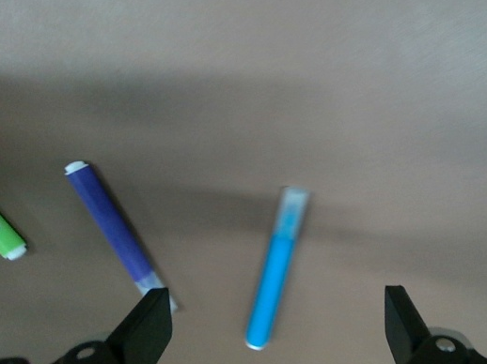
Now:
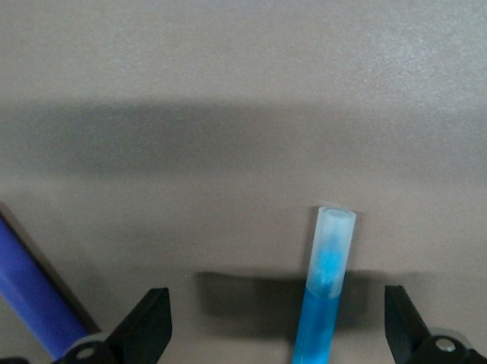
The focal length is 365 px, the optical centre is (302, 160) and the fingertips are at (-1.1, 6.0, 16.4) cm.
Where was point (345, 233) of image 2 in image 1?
[300, 203]
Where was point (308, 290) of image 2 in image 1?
[274, 235]
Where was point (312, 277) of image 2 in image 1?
[278, 227]
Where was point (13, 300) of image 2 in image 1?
[99, 221]
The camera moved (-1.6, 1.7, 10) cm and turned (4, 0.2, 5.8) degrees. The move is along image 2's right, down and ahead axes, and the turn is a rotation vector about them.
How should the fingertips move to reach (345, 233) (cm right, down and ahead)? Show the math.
Match in image 1: (300, 203)
Lens distortion: small
Corrected for the turn = (300, 203) rotated by (-4, -0.2, -5.8) degrees = (304, 229)
Shift in x = 304 − 345 = -41 px
Pixels from centre = 304 − 302 = 2 px
Depth = (focal length × move right − pixels from centre × move ahead) / shift = (365 × (-1.6) − 2 × 10) / (-41) = (-584 − 20) / (-41) = -604 / (-41) = 14.7 cm
Right of the camera = (x − centre x) × depth / focal length = (345 − 302) × 14.7 / 365 = 1.7 cm
Down from the camera = (y − centre y) × depth / focal length = (233 − 160) × 14.7 / 365 = 2.9 cm
From the fingertips = (right, down, depth) − fingertips = (1.7, 2.9, 14.7) − (-1.1, 6.0, 16.4) = (2.8, -3.1, -1.7) cm
Is that point where the fingertips would close? no
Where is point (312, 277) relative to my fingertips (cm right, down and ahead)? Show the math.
Match in image 1: (278, 227)
Lens distortion: small
Corrected for the turn = (278, 227) rotated by (-4, -0.2, -5.8) degrees = (285, 256)
Shift in x = 285 − 312 = -27 px
Pixels from centre = 285 − 302 = -17 px
Depth = (focal length × move right − pixels from centre × move ahead) / shift = (365 × (-1.6) − (-17) × 10) / (-27) = (-584 − (-170)) / (-27) = -414 / (-27) = 15.3 cm
Right of the camera = (x − centre x) × depth / focal length = (312 − 302) × 15.3 / 365 = 0.4 cm
Down from the camera = (y − centre y) × depth / focal length = (277 − 160) × 15.3 / 365 = 4.9 cm
From the fingertips = (right, down, depth) − fingertips = (0.4, 4.9, 15.3) − (-1.1, 6.0, 16.4) = (1.5, -1.1, -1.1) cm
Is that point where the fingertips would close? maybe
